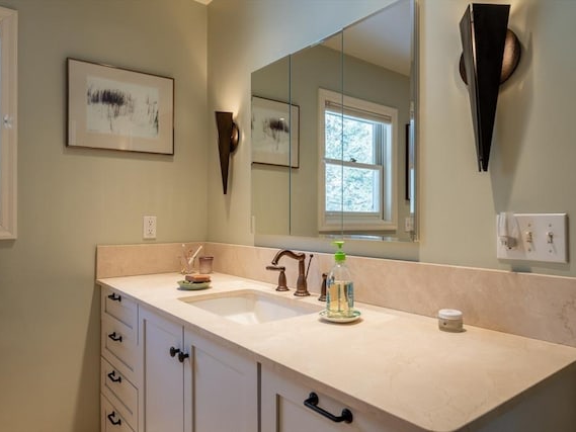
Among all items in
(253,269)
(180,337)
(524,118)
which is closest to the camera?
(524,118)

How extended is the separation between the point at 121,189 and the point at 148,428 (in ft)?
3.70

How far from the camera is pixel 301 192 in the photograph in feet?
5.87

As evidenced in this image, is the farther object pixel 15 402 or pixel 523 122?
pixel 15 402

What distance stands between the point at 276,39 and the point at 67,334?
1.70 metres

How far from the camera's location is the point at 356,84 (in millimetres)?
1530

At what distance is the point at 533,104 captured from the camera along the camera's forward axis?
1.05 m

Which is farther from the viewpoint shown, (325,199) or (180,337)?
(325,199)

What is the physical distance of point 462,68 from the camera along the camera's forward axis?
119cm

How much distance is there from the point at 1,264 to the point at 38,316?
28 cm

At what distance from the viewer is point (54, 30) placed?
1.90 m

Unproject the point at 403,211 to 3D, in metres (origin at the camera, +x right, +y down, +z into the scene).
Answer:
(0.38, -0.01, 1.35)

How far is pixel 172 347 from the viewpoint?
52.9 inches

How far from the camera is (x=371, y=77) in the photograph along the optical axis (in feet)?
4.86

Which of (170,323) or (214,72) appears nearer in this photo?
(170,323)

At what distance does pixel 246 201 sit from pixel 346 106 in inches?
30.3

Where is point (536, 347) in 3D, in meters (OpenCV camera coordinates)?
(0.59, 0.31, 0.98)

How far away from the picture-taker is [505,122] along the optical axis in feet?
3.62

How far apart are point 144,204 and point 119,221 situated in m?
0.15

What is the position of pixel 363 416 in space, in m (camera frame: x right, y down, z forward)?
(0.13, 0.35, 0.71)

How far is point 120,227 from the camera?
2087mm

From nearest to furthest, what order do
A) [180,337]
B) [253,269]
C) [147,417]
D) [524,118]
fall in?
[524,118] → [180,337] → [147,417] → [253,269]

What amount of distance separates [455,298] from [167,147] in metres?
1.65
